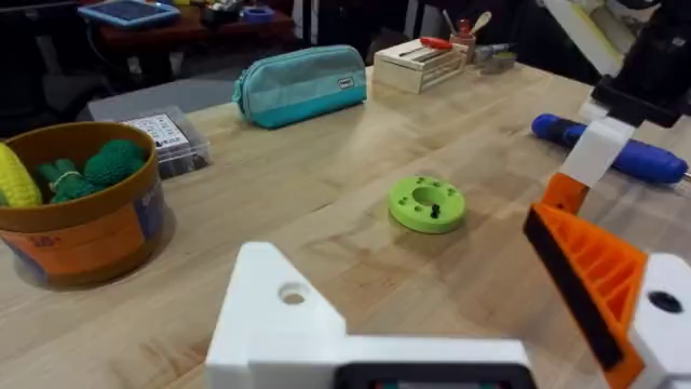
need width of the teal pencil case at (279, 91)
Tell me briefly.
Around 0.10 metres, I'd say.

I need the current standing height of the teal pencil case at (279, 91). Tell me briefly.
I'd say 0.10 metres.

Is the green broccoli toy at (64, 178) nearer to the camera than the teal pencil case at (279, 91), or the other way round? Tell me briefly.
The green broccoli toy is the nearer one.

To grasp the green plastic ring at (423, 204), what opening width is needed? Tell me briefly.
0.09 metres wide.

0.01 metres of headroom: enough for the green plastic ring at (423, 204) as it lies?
no

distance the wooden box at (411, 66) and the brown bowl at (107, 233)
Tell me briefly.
Close to 0.59 metres.

